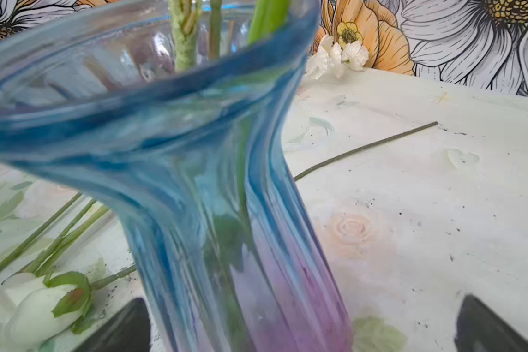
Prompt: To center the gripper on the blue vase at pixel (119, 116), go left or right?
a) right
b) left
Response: b

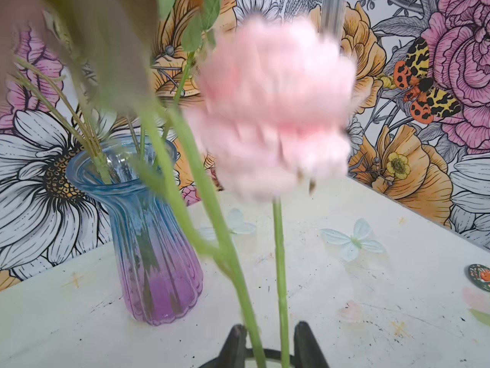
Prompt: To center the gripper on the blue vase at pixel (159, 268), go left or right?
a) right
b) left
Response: b

